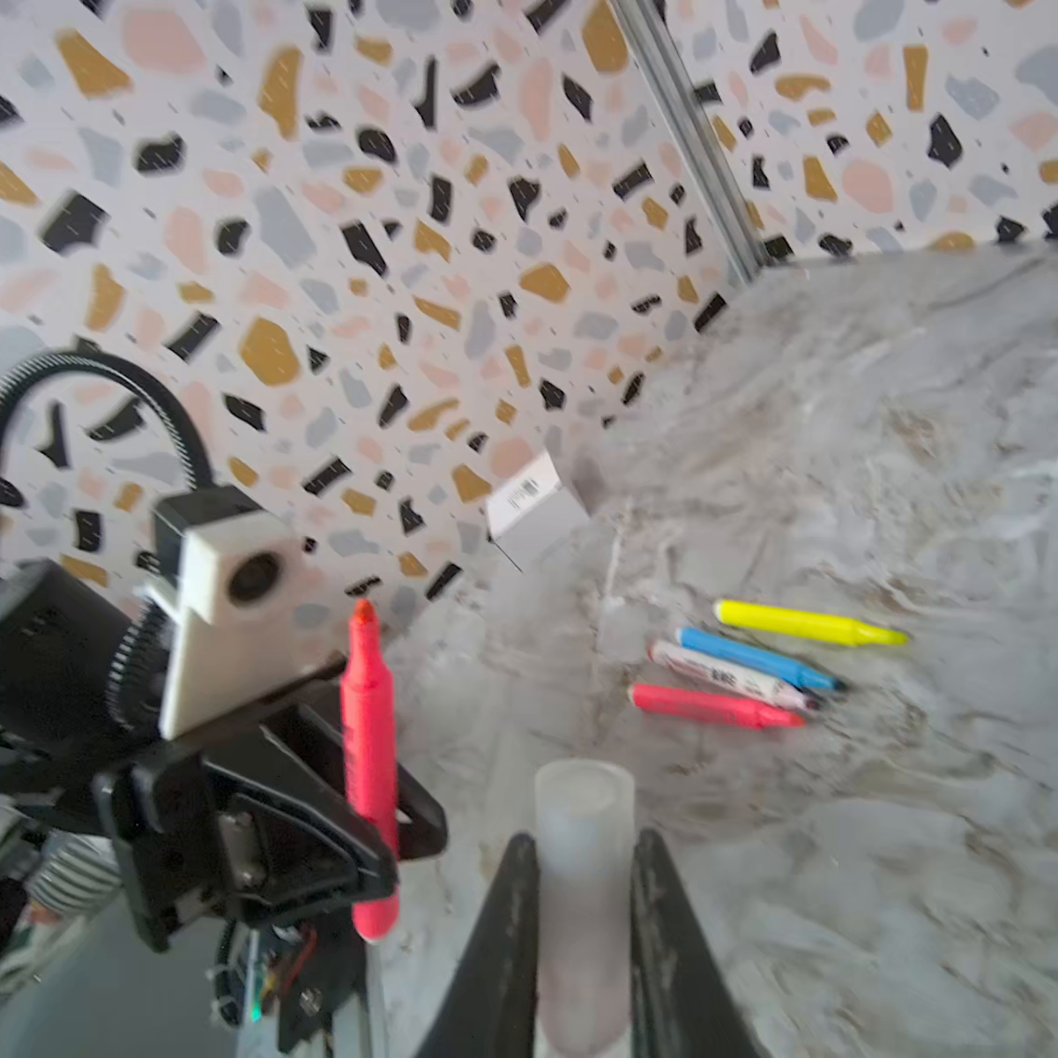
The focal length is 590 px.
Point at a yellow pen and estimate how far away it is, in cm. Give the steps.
Location: (812, 626)
Endpoints: (714, 611), (908, 640)
Apparent size = sqrt((908 - 714)**2 + (640 - 611)**2) = 196 px
True size ~ 11.9 cm
Distance from the camera = focal length * true size / apparent size = 590 * 11.9 / 196 = 35.8 cm
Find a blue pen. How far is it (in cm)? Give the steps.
Location: (695, 641)
Endpoints: (678, 631), (841, 689)
Apparent size = sqrt((841 - 678)**2 + (689 - 631)**2) = 173 px
True size ~ 11.3 cm
Distance from the camera = focal length * true size / apparent size = 590 * 11.3 / 173 = 38.5 cm
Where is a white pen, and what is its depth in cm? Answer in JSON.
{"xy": [741, 681], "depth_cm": 35.7}
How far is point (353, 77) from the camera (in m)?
0.600
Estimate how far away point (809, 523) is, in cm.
42.9
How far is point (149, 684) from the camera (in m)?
0.234
